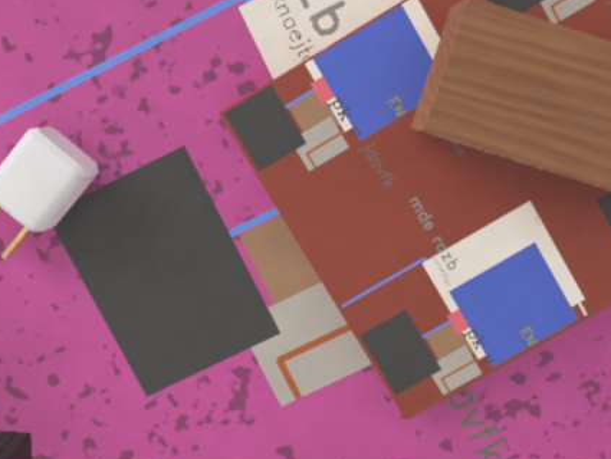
The book near <508, 233> is at a depth of 8.8 in.
The book near <508, 233> and the plug near <38, 183> are 6.0 in apart.
In terms of distance to the camera, between the plug near <38, 183> and the spot at <502, 379> the larger belongs to the spot at <502, 379>.
